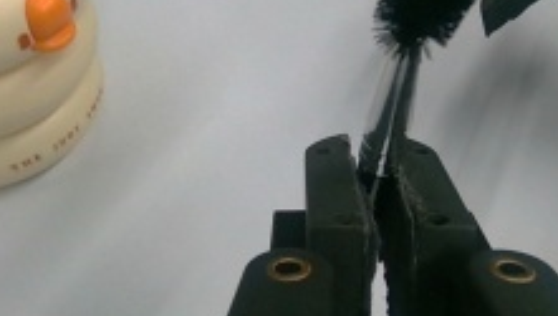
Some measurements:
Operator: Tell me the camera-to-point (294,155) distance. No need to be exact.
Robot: Looks like 27 cm.
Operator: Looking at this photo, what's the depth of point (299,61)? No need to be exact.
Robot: 31 cm, roughly.
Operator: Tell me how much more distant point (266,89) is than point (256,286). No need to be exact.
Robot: That's about 22 cm.
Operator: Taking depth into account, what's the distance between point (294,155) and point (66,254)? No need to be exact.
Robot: I get 11 cm.
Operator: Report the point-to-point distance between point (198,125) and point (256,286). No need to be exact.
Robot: It comes to 21 cm.
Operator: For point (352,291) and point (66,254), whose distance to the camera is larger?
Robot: Point (66,254), it's more distant.
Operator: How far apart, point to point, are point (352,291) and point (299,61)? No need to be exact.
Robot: Looks like 24 cm.
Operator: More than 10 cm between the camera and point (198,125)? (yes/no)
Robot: yes
